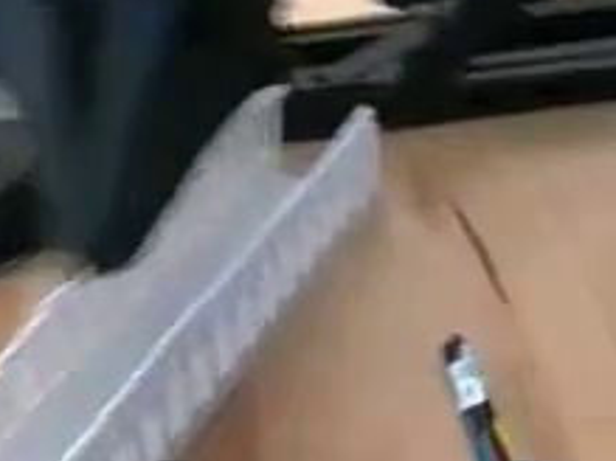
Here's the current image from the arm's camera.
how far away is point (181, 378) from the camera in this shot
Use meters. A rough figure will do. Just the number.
0.29
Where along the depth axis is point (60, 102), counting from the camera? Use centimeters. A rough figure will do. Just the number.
19
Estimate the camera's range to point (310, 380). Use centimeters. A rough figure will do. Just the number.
33
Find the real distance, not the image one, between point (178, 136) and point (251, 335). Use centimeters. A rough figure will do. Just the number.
14
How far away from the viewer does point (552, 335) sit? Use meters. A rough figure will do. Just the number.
0.34
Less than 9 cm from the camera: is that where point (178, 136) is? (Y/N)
N
